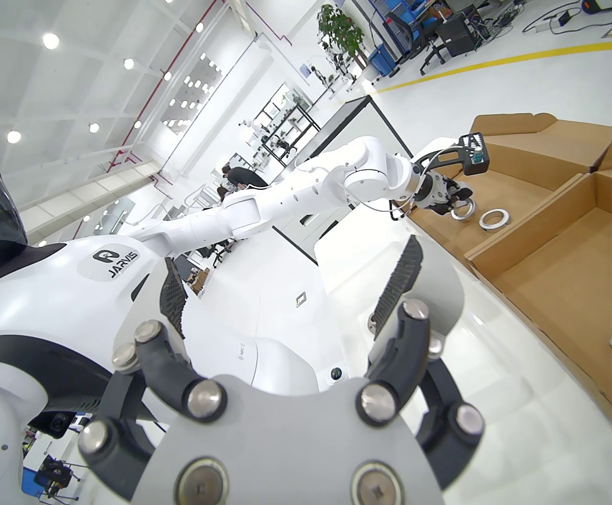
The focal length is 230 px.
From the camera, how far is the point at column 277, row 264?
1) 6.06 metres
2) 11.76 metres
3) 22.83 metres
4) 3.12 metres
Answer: 4
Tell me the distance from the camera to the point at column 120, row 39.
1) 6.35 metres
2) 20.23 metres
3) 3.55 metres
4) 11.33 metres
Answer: 3
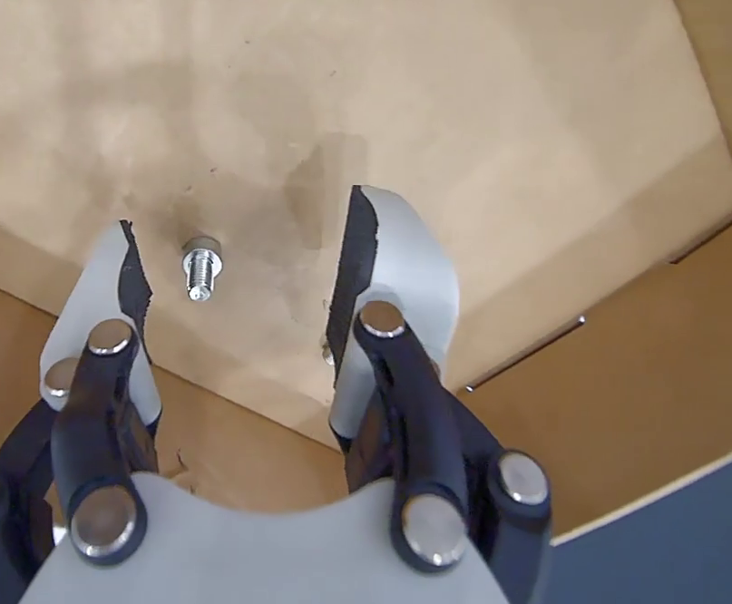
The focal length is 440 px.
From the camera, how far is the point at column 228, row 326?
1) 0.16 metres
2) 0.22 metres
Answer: 1
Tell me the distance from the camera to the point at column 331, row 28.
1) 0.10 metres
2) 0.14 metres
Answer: 1
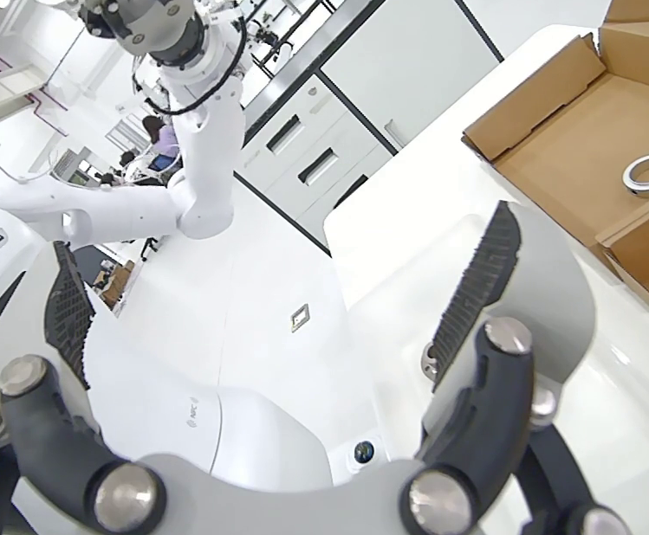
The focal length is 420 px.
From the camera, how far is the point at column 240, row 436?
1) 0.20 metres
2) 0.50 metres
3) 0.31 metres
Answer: 2
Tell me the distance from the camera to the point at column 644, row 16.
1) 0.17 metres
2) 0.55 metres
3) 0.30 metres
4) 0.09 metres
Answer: 2
